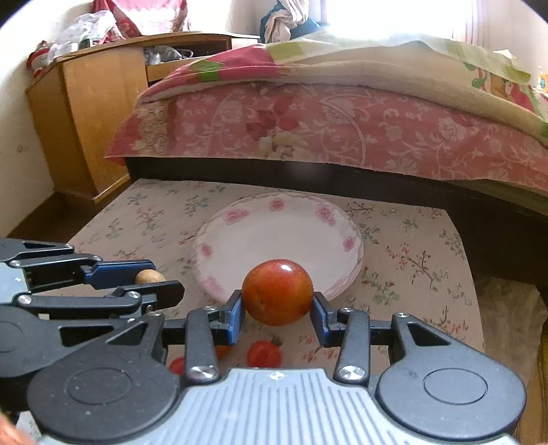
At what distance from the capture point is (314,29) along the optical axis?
6.284 feet

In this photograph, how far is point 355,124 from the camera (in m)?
0.311

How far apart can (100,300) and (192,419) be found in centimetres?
9.3

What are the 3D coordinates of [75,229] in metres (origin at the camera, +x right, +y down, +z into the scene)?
(-0.812, -0.035, 0.795)

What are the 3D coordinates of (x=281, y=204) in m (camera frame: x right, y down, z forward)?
(0.007, -0.043, 0.334)

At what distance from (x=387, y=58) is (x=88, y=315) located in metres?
0.419

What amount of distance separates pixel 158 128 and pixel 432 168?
0.457 meters

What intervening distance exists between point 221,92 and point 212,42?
3.527ft

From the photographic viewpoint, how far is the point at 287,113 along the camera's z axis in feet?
1.095

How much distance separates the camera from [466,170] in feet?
0.895

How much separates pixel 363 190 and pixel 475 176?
0.571 ft

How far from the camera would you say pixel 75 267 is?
0.422 ft

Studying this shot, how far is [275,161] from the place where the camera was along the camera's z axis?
0.371 metres

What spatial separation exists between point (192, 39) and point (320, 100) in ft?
3.349

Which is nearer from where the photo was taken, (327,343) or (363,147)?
(327,343)

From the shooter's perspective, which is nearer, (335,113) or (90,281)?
(90,281)

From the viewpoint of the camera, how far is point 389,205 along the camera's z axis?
13.58 inches

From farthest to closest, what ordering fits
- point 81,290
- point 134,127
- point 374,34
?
point 134,127, point 374,34, point 81,290

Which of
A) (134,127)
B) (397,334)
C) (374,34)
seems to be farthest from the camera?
(134,127)

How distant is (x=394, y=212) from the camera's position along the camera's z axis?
13.28 inches

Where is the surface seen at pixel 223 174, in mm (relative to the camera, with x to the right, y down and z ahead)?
(-89, -107, 414)

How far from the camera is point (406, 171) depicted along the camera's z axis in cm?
30.9

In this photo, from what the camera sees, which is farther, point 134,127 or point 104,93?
point 104,93
